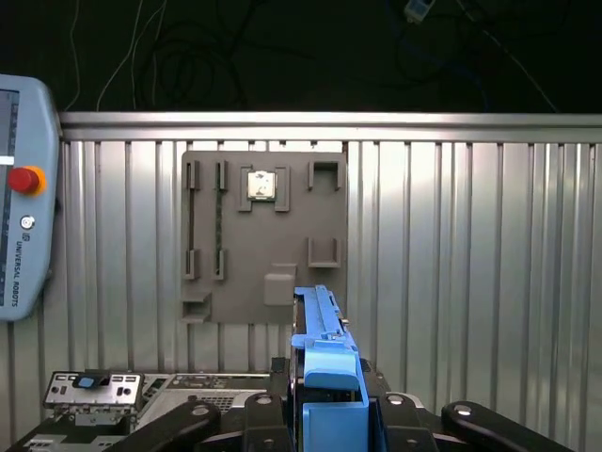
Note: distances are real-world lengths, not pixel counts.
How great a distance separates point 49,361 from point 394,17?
1.38m

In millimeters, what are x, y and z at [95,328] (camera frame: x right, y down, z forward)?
(-271, 128, 486)

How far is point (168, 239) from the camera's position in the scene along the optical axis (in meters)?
0.48

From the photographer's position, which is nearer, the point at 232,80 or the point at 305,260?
the point at 305,260

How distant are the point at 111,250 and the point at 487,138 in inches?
19.94

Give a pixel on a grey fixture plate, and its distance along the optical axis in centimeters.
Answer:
(263,235), 47.0 centimeters

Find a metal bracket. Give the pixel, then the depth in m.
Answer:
(94, 386), 0.347 m

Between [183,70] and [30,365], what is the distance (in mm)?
1101

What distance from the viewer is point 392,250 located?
48.0 cm

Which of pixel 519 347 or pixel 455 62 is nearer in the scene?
pixel 519 347

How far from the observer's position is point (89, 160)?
476 millimetres

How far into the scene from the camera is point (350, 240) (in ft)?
1.58

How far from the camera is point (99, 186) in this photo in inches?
18.88

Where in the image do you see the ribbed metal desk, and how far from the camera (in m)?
(471, 282), 0.481 m

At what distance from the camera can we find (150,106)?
1306 mm

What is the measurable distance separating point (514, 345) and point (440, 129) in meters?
0.30

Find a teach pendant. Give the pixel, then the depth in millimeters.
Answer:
[23, 206], 442 millimeters

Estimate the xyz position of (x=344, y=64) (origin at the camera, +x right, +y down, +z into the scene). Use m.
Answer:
(0.153, -0.581, 1.293)

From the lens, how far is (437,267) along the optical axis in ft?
1.58

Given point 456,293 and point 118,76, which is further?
point 118,76

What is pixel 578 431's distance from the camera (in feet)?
1.60
